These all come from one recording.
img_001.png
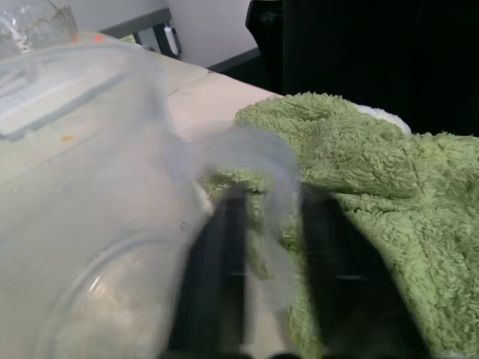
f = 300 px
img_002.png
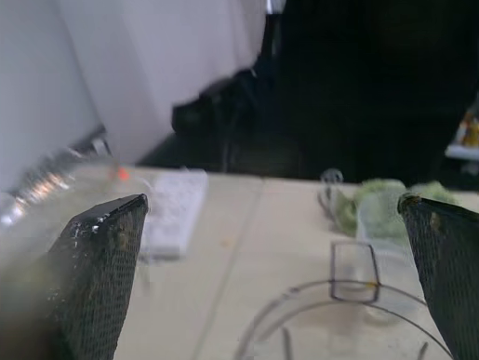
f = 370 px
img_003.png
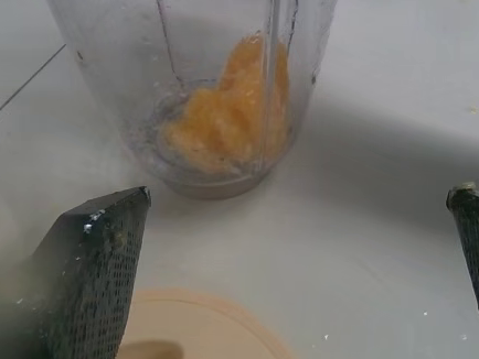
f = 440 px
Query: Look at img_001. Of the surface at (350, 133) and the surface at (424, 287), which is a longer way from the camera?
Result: Looks like the surface at (350, 133).
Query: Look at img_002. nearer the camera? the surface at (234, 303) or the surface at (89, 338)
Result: It looks like the surface at (89, 338) is nearer.
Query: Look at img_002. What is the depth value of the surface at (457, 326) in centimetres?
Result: It's roughly 7.6 cm from the lens.
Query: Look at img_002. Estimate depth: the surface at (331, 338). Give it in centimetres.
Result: 37.9 cm.
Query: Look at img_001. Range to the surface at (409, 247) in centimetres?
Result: It's roughly 8.5 cm from the lens.
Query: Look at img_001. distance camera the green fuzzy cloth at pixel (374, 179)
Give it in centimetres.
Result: Maybe 9.8 cm.
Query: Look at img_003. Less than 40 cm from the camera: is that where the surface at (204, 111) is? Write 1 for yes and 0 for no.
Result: 1
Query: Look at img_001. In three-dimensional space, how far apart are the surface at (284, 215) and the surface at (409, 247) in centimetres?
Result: About 3.8 cm, straight-line.
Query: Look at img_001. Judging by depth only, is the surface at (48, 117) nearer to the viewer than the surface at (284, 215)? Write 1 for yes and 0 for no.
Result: 0
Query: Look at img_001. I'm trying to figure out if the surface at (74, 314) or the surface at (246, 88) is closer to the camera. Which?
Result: The surface at (74, 314) is the nearer one.
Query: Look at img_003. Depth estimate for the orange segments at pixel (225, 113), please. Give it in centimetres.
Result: It's about 18.1 cm away.
